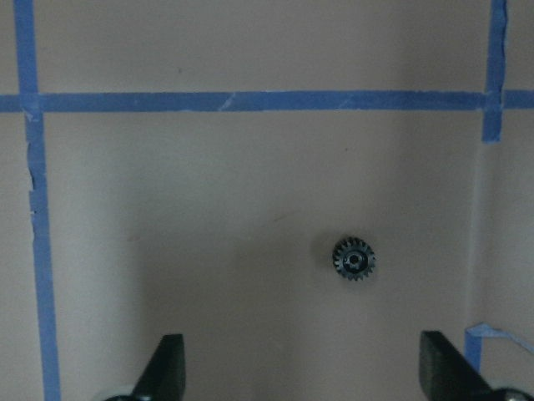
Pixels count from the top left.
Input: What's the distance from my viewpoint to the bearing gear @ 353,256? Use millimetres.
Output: Estimated at 209 millimetres.
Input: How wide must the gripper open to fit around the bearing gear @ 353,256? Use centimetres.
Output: Approximately 2.2 centimetres.
